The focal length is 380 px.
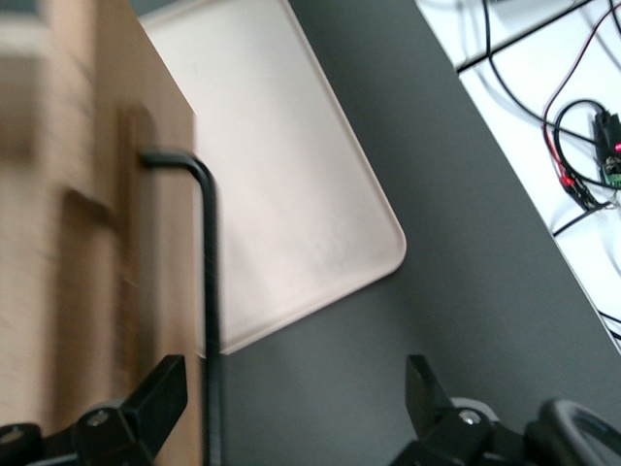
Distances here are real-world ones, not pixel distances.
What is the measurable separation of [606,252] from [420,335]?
0.248 metres

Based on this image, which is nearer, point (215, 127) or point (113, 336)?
point (113, 336)

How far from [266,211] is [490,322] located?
11.21 inches

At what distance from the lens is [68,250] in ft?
0.422

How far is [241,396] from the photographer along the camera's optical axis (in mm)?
409

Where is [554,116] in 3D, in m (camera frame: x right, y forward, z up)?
(0.297, 0.458, 0.144)

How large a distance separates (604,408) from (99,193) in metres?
0.535

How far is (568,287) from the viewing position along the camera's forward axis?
0.428 meters

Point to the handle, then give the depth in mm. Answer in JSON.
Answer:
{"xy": [209, 273], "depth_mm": 190}

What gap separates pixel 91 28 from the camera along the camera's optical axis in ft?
0.467

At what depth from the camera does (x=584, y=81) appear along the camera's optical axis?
0.463 metres

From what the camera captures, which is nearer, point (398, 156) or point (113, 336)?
point (113, 336)

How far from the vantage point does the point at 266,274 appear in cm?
42.3

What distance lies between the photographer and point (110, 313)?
0.482ft

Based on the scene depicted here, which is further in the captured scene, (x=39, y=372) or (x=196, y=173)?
(x=196, y=173)

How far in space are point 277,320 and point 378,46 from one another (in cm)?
34.6

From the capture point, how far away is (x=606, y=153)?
1.470 ft

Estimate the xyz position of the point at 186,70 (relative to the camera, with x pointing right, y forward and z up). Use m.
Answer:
(-0.152, 0.440, 0.193)
